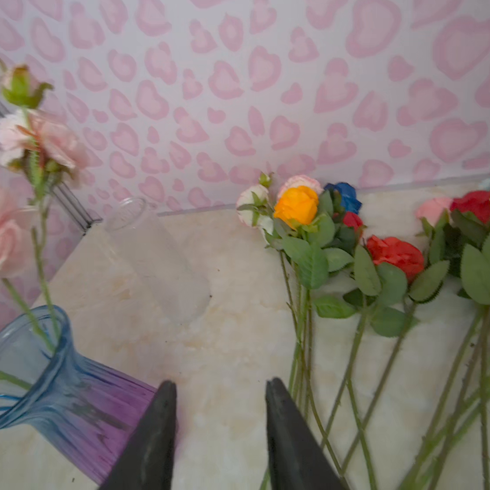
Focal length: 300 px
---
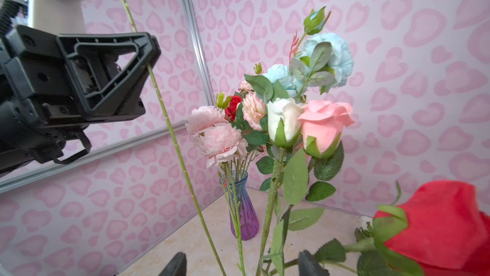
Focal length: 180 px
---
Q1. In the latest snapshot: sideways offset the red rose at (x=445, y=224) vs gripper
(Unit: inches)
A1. 4.1 inches right

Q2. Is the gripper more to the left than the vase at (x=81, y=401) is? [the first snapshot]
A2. No

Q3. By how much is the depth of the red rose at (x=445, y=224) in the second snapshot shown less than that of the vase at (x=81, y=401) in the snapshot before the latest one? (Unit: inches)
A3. 6.7 inches

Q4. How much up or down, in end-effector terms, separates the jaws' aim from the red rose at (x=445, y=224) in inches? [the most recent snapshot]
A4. 0.7 inches up

